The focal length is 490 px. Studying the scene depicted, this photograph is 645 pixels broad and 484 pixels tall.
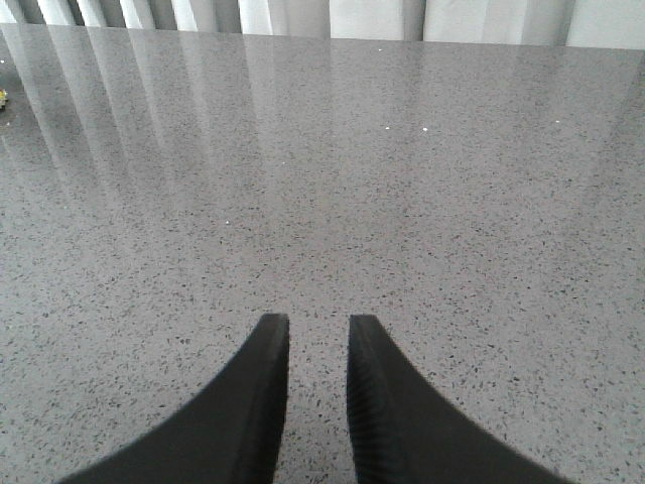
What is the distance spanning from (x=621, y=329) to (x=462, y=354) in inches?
3.90

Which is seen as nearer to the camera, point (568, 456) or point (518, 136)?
point (568, 456)

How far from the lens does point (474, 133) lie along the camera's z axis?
471 mm

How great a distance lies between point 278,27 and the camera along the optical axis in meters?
0.69

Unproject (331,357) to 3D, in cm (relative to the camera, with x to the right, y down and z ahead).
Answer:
(0.3, 7.4, 29.3)

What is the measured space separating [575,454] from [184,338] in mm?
224

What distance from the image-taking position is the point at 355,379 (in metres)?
0.11

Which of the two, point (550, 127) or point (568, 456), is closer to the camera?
point (568, 456)

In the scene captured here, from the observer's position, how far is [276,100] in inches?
21.26

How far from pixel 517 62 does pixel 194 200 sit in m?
0.41

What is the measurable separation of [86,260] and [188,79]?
0.998ft

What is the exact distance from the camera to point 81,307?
0.33m

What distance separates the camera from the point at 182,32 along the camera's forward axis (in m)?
0.70

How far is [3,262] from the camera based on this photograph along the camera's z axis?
14.37 inches

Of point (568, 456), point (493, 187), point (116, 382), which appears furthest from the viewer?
point (493, 187)

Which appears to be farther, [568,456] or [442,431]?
[568,456]

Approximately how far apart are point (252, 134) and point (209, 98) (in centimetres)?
10.0

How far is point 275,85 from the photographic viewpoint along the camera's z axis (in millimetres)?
568

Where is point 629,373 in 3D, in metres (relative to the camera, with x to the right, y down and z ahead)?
(0.169, 0.079, 0.277)

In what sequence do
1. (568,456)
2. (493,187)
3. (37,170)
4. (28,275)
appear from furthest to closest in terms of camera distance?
(37,170) > (493,187) > (28,275) > (568,456)

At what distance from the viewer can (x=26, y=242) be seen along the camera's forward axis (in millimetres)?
381

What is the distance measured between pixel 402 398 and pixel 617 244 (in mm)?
332

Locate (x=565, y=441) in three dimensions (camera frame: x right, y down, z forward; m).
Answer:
(0.120, 0.105, 0.250)
